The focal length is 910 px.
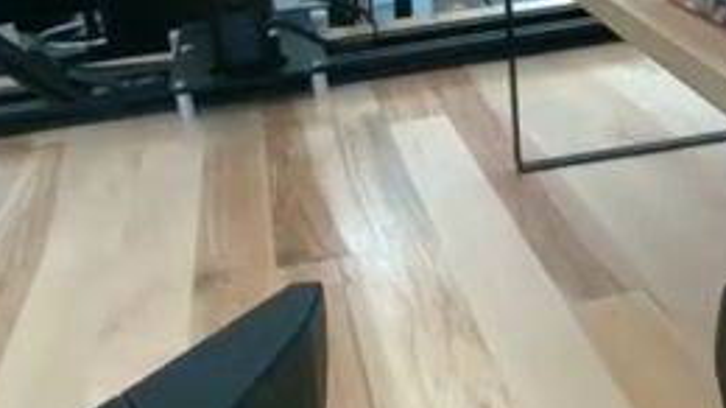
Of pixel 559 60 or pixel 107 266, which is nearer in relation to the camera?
pixel 107 266

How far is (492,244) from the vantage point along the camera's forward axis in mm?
443

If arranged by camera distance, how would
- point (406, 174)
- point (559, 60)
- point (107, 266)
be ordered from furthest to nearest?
point (559, 60) > point (406, 174) > point (107, 266)

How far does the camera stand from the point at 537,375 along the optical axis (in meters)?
0.352

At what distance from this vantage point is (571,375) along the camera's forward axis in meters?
0.349

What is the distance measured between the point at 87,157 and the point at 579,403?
15.02 inches

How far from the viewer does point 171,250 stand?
476 mm

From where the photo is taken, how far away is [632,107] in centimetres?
56.8

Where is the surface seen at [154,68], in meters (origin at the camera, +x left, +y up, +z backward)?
(0.162, 0.108, -0.728)

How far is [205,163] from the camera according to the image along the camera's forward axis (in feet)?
1.860

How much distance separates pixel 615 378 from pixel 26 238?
0.325 metres

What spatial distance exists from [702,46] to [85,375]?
10.94 inches

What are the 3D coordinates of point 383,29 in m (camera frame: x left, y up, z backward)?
(-0.019, 0.147, -0.756)

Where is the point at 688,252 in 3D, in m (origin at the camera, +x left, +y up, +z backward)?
(-0.154, -0.023, -0.413)

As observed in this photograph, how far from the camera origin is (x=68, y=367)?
0.396 meters

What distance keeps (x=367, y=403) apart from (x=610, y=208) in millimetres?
183

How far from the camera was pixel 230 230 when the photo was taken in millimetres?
487

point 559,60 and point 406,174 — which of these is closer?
point 406,174

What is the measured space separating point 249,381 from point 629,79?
0.576m

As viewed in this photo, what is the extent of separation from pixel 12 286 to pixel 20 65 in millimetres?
294

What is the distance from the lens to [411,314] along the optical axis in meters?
0.399

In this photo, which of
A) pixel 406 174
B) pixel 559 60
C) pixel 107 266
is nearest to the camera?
pixel 107 266
